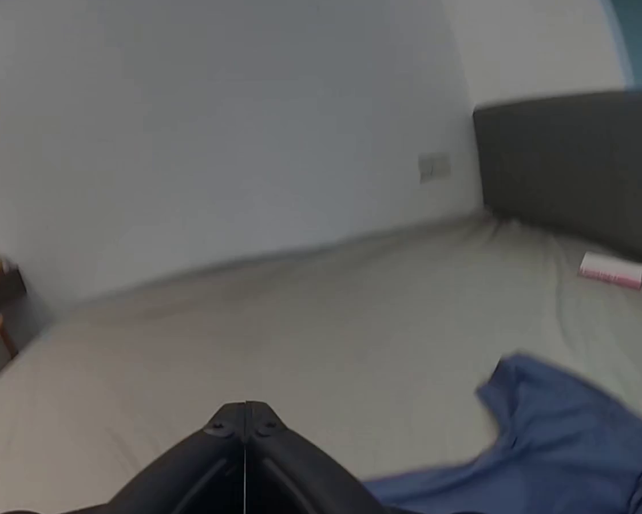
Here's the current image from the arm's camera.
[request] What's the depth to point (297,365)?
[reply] 62.7cm
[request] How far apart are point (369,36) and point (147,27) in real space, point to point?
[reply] 91.9cm
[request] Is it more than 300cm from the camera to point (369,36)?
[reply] no
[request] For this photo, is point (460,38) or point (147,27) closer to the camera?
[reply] point (147,27)
